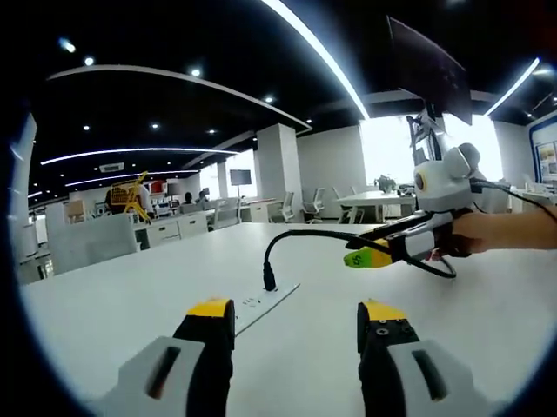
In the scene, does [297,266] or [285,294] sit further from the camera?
[297,266]

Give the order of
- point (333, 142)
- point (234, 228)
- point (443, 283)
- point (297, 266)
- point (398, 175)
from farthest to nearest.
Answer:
point (333, 142) → point (398, 175) → point (234, 228) → point (297, 266) → point (443, 283)

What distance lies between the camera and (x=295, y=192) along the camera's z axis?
4426 millimetres

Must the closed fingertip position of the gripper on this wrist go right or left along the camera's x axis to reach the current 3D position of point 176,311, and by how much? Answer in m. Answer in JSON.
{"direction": "left", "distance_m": 0.164}

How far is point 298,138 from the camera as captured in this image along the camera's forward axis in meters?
5.350

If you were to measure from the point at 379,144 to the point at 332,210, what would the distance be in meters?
2.228

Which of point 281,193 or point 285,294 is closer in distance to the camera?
point 285,294

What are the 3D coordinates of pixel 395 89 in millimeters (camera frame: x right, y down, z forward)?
(1974, -2394, 2486)

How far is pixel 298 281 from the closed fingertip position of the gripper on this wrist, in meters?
0.175

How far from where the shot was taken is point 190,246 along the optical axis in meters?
0.570

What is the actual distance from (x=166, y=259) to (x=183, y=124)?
4178 millimetres

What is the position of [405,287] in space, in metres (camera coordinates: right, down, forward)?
(0.161, 0.104, 0.211)

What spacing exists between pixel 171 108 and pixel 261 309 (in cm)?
386.5

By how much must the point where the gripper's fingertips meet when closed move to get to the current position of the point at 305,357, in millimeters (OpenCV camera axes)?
(14, 80, 5)

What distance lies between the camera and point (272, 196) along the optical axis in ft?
14.431

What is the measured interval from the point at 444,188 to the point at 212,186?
659.2 centimetres

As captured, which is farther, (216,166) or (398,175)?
(216,166)

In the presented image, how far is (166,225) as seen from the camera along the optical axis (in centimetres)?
169.9

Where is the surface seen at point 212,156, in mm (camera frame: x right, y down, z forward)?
(-2726, -1969, 5678)

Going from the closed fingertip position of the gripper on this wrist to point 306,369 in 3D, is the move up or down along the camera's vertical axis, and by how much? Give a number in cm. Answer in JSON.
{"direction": "down", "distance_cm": 8.1}

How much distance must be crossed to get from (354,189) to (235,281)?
3.347 meters

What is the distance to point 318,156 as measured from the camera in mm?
5065

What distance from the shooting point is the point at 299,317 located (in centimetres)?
19.2

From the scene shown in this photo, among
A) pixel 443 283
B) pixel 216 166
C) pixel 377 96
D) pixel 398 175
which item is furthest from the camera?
pixel 216 166

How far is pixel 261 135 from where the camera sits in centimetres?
430.0

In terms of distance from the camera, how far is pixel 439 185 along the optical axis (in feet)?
0.518

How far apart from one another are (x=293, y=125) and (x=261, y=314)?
5001mm
